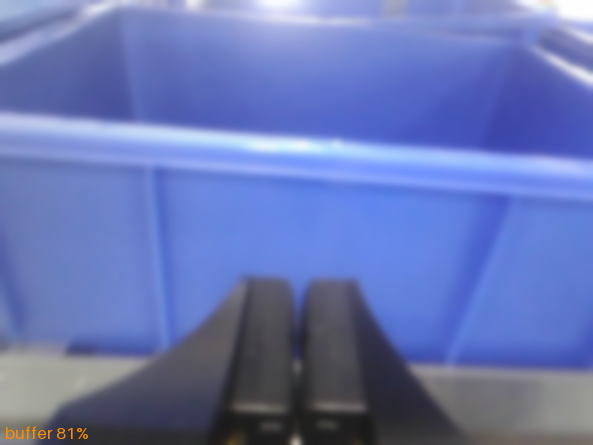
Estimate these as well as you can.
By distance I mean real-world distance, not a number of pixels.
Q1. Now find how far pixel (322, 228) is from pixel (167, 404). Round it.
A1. That's roughly 20 cm.

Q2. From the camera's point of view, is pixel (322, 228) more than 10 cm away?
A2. Yes.

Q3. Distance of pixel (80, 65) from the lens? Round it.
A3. I'd estimate 41 cm.

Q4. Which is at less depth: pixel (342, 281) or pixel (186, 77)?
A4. The closer one is pixel (342, 281).

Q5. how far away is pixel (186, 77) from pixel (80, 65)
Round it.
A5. I get 15 cm.

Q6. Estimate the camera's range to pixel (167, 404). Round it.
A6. Depth: 6 cm.

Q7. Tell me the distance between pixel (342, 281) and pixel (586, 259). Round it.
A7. Straight line: 22 cm.

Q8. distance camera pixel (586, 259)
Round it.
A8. Depth: 27 cm.

